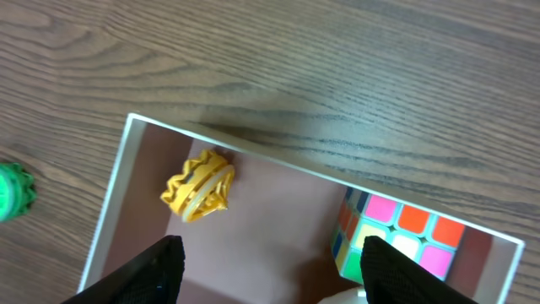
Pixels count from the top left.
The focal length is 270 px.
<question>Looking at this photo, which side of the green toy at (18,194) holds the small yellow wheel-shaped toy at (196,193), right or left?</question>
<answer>right</answer>
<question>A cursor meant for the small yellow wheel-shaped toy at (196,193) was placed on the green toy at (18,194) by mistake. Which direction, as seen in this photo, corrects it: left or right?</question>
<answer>right</answer>
